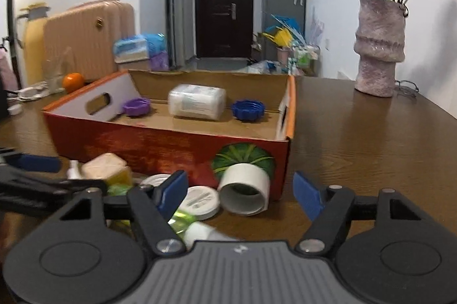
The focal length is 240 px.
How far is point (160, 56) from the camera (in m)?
0.637
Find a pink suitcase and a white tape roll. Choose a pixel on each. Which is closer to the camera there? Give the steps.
Pink suitcase: at (89, 29), depth ≈ 53.9 cm
White tape roll: at (247, 196), depth ≈ 22.1 cm
Depths: 22.1 < 53.9
Closer: white tape roll
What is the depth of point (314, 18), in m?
2.247
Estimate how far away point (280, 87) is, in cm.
40.8
